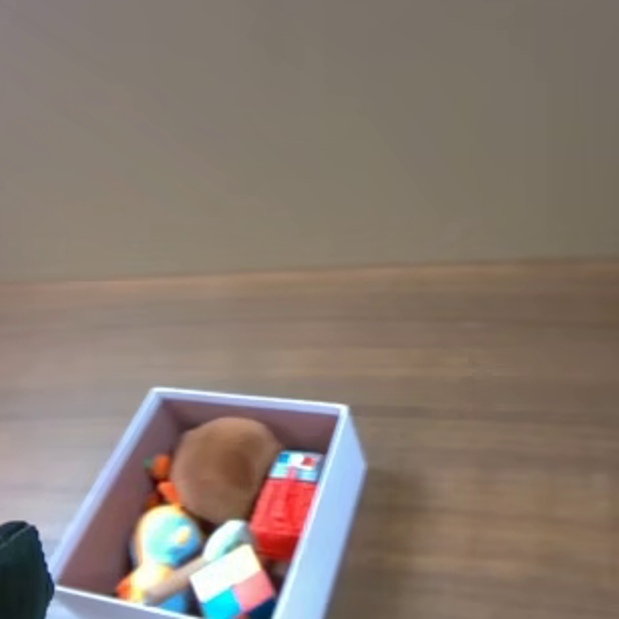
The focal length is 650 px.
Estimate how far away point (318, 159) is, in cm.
71.8
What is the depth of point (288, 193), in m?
0.759
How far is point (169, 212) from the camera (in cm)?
80.8
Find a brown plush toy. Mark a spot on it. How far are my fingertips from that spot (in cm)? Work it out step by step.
Where the fingertips would meet: pixel (360, 558), depth ~ 9.5 cm
Brown plush toy: pixel (228, 451), depth ~ 54.1 cm
Ahead = object depth - fingertip depth = 54.1 - 9.5 = 44.6 cm
Right of the fingertips ~ -11.1 cm
Down from the fingertips ~ 7.5 cm
Distance = sqrt(ahead**2 + right**2 + down**2) = sqrt(44.6**2 + (-11.1)**2 + 7.5**2) = 46.6 cm
